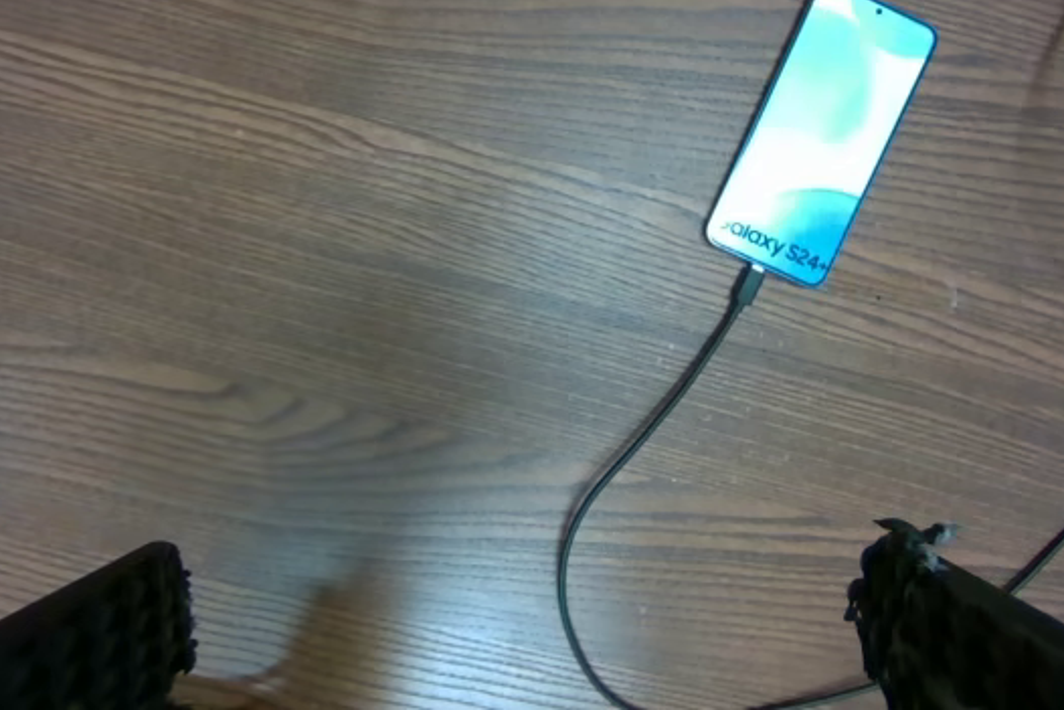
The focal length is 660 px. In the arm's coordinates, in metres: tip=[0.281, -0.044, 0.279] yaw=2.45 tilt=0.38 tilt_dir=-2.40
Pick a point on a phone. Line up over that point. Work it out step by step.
Phone: pixel (852, 69)
Going straight down, the gripper lands at: (477, 364)
Error right in the image ≈ 0.207 m
Error up in the image ≈ 0.167 m
Image right, in the arm's axes = (cos(yaw), sin(yaw)) = (cos(2.45), sin(2.45)) = (-0.770, 0.638)
Image up, in the arm's axes = (-sin(yaw), cos(yaw)) = (-0.638, -0.770)
Move = error right · image right + error up · image up = 0.207 · (-0.770, 0.638) + 0.167 · (-0.638, -0.770) = (-0.266, 0.003) m
Goal = tip + move = (0.281, -0.044) + (-0.266, 0.003) = (0.015, -0.041) m
Distance to move = √((-0.266)² + 0.003²) = 0.266 m
Lined up already (within 0.02 m)? 0.266 ≥ 0.02, so no
